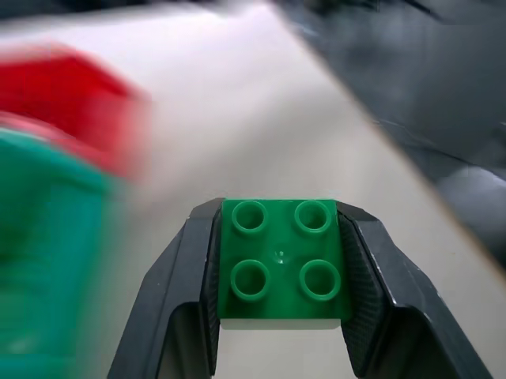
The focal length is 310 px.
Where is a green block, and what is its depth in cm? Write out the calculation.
Position in the image: (281, 260)
Endpoints: (284, 318), (285, 200)
Size in the image = √((285 − 284)² + (318 − 200)²) = 118 px
Physical size ≈ 3.1 cm
Depth = focal length × physical size ÷ size in the image = 310 × 3.1 ÷ 118 = 8.1 cm
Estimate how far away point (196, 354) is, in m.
0.063
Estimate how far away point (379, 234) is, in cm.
7.3
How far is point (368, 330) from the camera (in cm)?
6.3
